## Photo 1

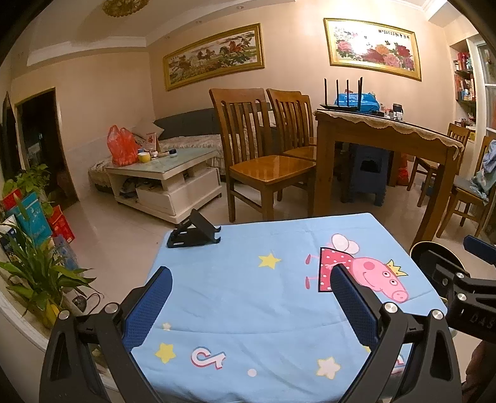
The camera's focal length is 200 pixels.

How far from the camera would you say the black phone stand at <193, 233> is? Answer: The black phone stand at <193, 233> sits about 50.4 cm away.
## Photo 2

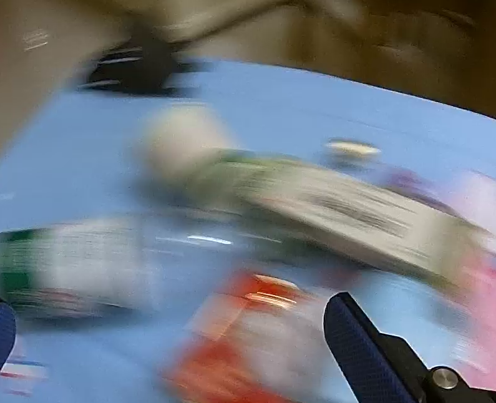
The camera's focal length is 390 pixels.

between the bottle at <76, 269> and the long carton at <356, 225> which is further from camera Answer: The long carton is farther.
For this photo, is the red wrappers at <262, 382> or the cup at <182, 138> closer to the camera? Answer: I'd say the red wrappers.
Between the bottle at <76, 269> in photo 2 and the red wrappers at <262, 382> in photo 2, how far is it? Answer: approx 12.3 cm
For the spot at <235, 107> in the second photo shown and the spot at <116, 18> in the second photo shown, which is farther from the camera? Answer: The spot at <116, 18> in the second photo shown, by depth.
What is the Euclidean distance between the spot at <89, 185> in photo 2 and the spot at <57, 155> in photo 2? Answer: About 6.3 cm.
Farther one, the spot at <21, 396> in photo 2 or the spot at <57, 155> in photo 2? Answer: The spot at <57, 155> in photo 2 is the more distant one.
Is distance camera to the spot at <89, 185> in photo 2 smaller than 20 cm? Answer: no
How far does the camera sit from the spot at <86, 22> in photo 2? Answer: Depth: 155.3 cm.
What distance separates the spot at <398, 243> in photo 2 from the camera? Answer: Its depth is about 21.5 cm.
